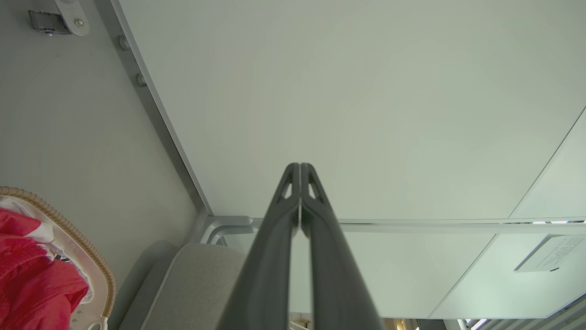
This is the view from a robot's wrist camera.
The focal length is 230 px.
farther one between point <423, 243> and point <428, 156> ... Point <423, 243>
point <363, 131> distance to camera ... 62.3 centimetres
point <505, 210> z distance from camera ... 74.3 centimetres
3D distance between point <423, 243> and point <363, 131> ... 58.6 centimetres
